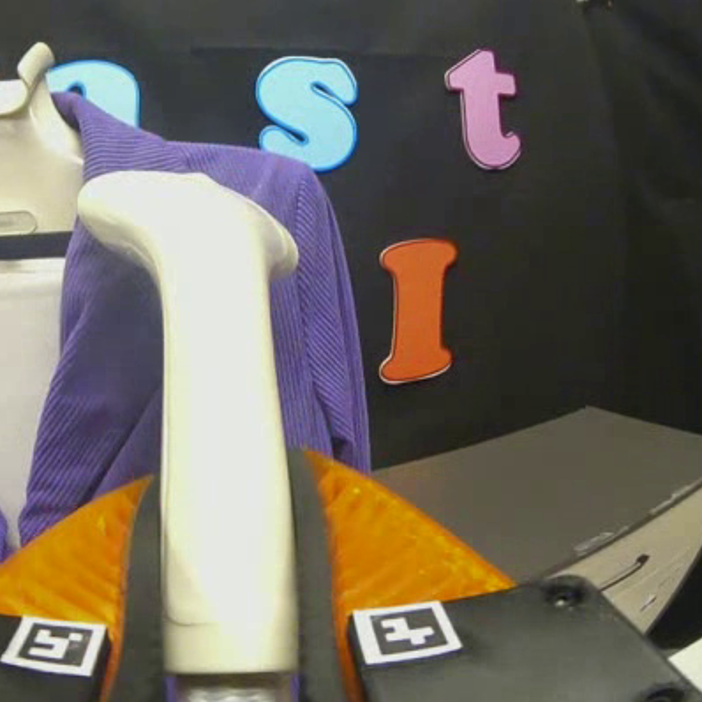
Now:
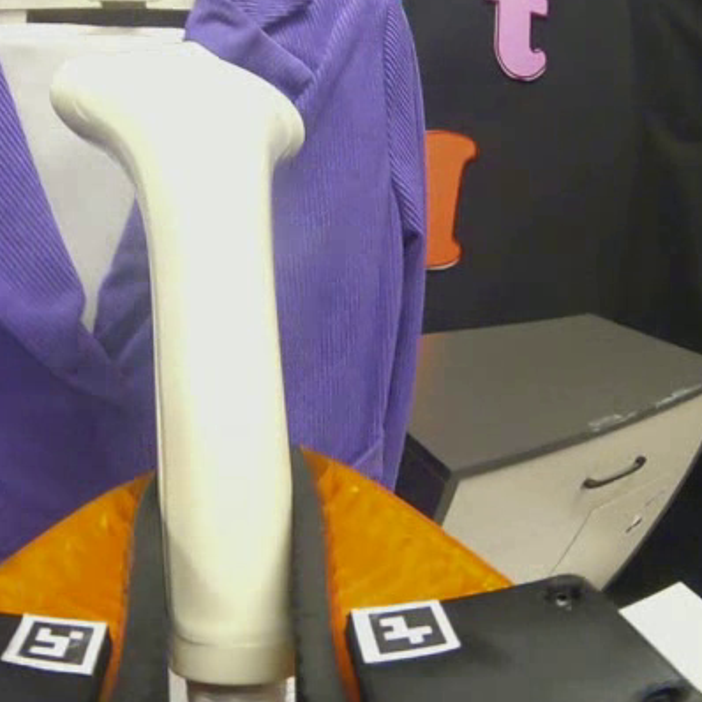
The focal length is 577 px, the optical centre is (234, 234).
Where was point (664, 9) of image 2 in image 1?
[636, 61]
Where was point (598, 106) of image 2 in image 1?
[580, 180]
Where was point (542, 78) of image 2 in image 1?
[517, 163]
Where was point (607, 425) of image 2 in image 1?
[597, 545]
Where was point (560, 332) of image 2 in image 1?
[553, 442]
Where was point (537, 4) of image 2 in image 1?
[503, 84]
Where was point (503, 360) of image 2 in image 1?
[488, 490]
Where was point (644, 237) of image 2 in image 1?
[643, 305]
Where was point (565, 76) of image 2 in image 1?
[541, 156]
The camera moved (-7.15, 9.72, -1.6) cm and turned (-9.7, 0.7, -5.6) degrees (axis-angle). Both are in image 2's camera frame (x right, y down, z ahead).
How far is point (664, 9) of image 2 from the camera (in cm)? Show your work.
Same point in image 1: (636, 61)
Lens distortion: too large to triangulate
Depth by eye ~ 118.1 cm
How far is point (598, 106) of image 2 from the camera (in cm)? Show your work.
Same point in image 1: (580, 180)
Lens distortion: too large to triangulate
Depth by eye ~ 125.5 cm
